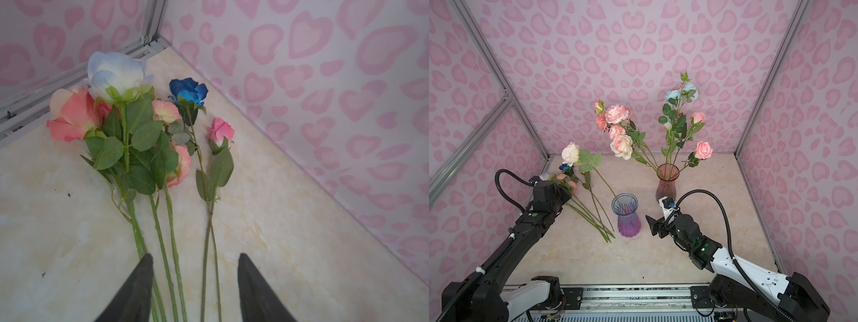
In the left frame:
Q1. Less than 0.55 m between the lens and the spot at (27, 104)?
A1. Yep.

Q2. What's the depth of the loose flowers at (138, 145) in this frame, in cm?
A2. 23.9

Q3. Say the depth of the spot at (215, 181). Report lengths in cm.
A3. 32.6

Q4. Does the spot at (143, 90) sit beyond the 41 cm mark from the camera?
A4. Nope.

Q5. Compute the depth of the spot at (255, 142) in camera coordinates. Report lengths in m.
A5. 0.463

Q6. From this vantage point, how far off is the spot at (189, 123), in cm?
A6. 35.4

